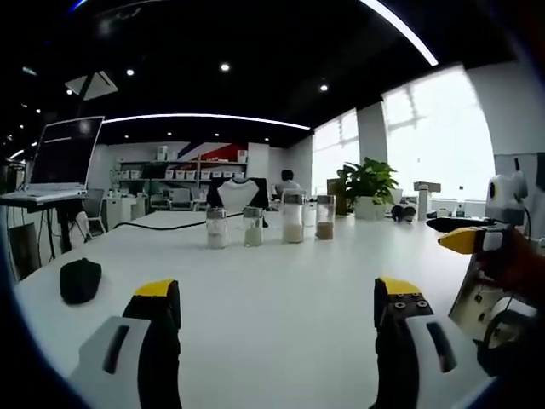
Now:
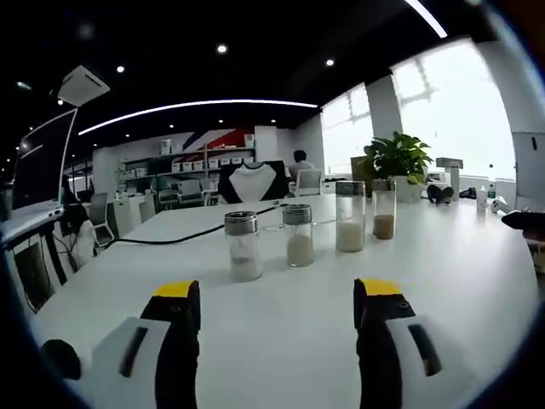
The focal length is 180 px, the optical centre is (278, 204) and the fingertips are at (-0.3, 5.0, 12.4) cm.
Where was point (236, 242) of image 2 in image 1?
[212, 225]
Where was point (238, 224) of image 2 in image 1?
[214, 212]
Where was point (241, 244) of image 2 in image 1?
[215, 226]
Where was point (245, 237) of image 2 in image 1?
[219, 222]
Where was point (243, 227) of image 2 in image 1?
[218, 214]
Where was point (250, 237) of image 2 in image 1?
[222, 222]
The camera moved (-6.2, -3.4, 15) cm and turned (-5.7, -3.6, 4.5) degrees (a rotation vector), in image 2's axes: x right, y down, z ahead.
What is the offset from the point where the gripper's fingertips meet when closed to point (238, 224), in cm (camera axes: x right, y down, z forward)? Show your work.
Match in image 1: (214, 212)
Lens distortion: small
Corrected for the turn = (214, 212) rotated by (5.7, 3.6, -4.5) degrees = (227, 199)
Shift in y = 199 − 224 = -25 px
Pixels from centre = 199 − 204 = -5 px
Depth = (focal length × move down − pixels from centre × move ahead) / shift = (180 × (-3.4) − (-5) × 15) / (-25) = (-612 − (-75)) / (-25) = -537 / (-25) = 21.5 cm
Right of the camera ≈ -5.0 cm
Down from the camera ≈ 2.5 cm
From the fingertips = (right, down, depth) − fingertips = (-5.0, 2.5, 21.5) − (-0.3, 5.0, 12.4) = (-4.7, -2.5, 9.1) cm
Would closing now pinch that exact spot? no
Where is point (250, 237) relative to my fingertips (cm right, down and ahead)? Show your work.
Match in image 1: (222, 222)
Lens distortion: small
Corrected for the turn = (222, 222) rotated by (5.7, 3.6, -4.5) degrees = (235, 208)
Shift in y = 208 − 237 = -29 px
Pixels from centre = 208 − 204 = 4 px
Depth = (focal length × move down − pixels from centre × move ahead) / shift = (180 × (-3.4) − 4 × 15) / (-29) = (-612 − 60) / (-29) = -672 / (-29) = 23.2 cm
Right of the camera = (x − centre x) × depth / focal length = (250 − 278) × 23.2 / 180 = -3.6 cm
Down from the camera = (y − centre y) × depth / focal length = (237 − 204) × 23.2 / 180 = 4.3 cm
From the fingertips = (right, down, depth) − fingertips = (-3.6, 4.3, 23.2) − (-0.3, 5.0, 12.4) = (-3.3, -0.7, 10.8) cm
Would closing now pinch that exact spot? no
